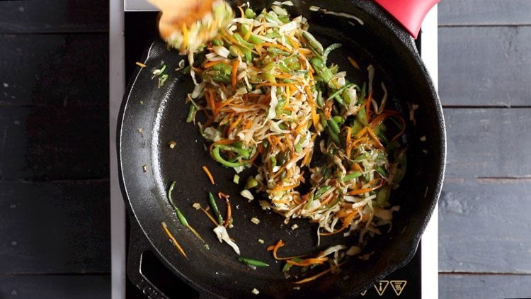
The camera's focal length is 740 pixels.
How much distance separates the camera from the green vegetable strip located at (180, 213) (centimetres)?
Roughly 70.2cm from the viewpoint.
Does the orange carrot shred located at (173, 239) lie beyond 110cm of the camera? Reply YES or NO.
NO
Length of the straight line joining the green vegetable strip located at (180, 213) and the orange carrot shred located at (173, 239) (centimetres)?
Close to 2.9cm.
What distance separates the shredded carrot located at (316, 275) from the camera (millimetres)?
I'd say 696mm.
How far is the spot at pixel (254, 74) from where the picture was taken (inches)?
About 26.3in.
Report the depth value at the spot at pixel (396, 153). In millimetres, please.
Around 692mm.
